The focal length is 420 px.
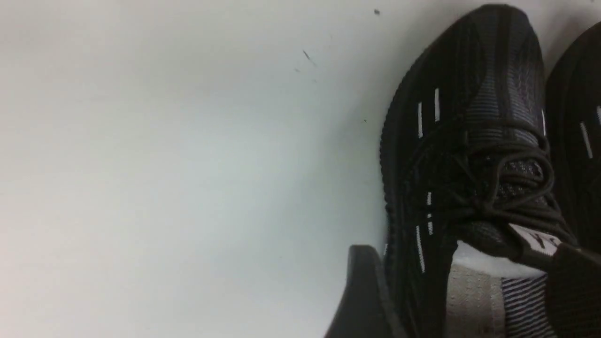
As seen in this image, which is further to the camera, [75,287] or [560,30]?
[560,30]

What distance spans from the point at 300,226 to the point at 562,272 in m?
0.198

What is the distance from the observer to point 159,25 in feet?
0.990

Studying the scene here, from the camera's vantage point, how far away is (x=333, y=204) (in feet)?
0.982

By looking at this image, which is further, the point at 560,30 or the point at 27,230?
the point at 560,30

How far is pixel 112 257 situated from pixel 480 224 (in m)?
0.222

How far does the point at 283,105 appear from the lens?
30.6 cm

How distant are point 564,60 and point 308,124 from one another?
0.200m

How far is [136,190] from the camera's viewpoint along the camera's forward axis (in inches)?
11.15

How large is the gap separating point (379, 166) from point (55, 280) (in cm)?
22.7

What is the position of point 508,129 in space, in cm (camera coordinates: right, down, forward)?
(11.8, -2.6, 24.5)

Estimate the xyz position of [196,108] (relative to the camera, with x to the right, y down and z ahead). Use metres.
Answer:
(-0.074, -0.046, 0.297)

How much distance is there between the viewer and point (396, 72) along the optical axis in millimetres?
324

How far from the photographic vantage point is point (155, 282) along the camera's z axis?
0.276 metres

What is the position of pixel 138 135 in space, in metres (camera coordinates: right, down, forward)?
(-0.111, -0.026, 0.289)

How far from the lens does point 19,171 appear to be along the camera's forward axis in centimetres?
27.6

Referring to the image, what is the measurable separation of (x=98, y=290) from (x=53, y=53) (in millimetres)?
162

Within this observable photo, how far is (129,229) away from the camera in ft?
0.916

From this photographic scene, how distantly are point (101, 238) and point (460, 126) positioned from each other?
23.6cm

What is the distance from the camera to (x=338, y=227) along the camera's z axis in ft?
0.974
